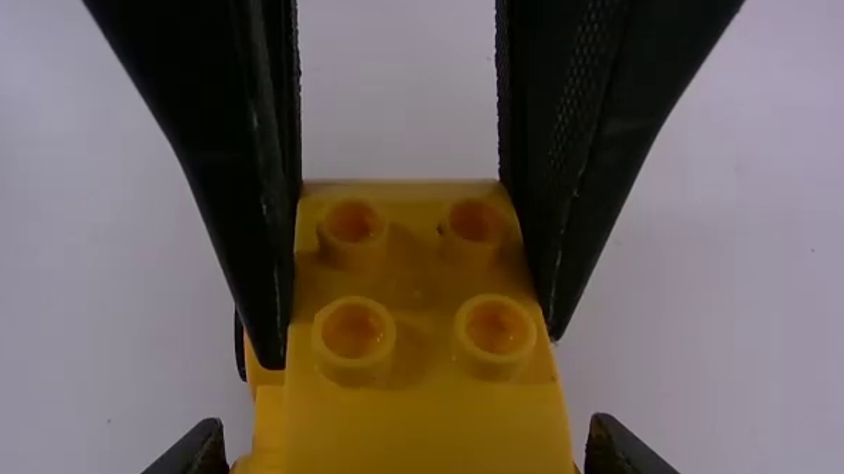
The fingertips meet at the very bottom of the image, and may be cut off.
Input: does the curved yellow plastic block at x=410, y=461 fall within 16 mm of gripper tips
A) Yes
B) No
Output: B)
